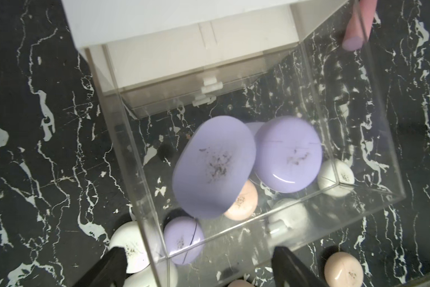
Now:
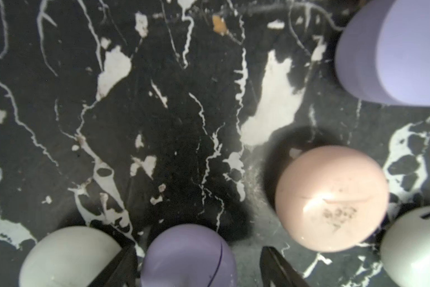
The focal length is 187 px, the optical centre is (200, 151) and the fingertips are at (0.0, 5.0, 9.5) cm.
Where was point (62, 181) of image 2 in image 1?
[124, 201]
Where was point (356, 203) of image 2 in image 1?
[244, 195]
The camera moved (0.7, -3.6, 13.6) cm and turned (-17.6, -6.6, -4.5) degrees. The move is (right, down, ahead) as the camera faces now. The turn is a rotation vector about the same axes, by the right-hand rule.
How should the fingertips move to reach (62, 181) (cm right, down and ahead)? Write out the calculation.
Match in image 1: (124, 201)
Lens distortion: small
With the camera's turn undone = (124, 201) rotated by (17.6, 6.6, 4.5) degrees = (149, 137)
Shift in x = 149 - 62 = 87 px
Pixels from centre = 149 - 200 = -51 px
Depth = (focal length * move right - pixels from centre * move ahead) / shift = (187 * 0.7 - (-51) * 13.6) / 87 = (130.9 - (-693.6)) / 87 = 824.5 / 87 = 9.5 cm
Right of the camera = (x - centre x) * depth / focal length = (62 - 200) * 9.5 / 187 = -7.0 cm
Down from the camera = (y - centre y) * depth / focal length = (181 - 151) * 9.5 / 187 = 1.5 cm
Offset = (right, down, depth) - fingertips = (-7.0, 1.5, 9.5) - (0.0, 5.0, 9.5) = (-7.0, -3.5, 0.0) cm
Is that point where the fingertips would close? no
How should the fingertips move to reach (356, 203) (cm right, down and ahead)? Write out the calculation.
Match in image 1: (244, 195)
Lens distortion: small
With the camera's turn undone = (244, 195) rotated by (17.6, 6.6, 4.5) degrees = (265, 141)
Shift in x = 265 - 356 = -91 px
Pixels from centre = 265 - 200 = 65 px
Depth = (focal length * move right - pixels from centre * move ahead) / shift = (187 * 0.7 - 65 * 13.6) / (-91) = (130.9 - 884) / (-91) = -753.1 / (-91) = 8.3 cm
Right of the camera = (x - centre x) * depth / focal length = (356 - 200) * 8.3 / 187 = 6.9 cm
Down from the camera = (y - centre y) * depth / focal length = (203 - 151) * 8.3 / 187 = 2.3 cm
Offset = (right, down, depth) - fingertips = (6.9, 2.3, 8.3) - (0.0, 5.0, 9.5) = (6.9, -2.7, -1.2) cm
Is that point where the fingertips would close? no
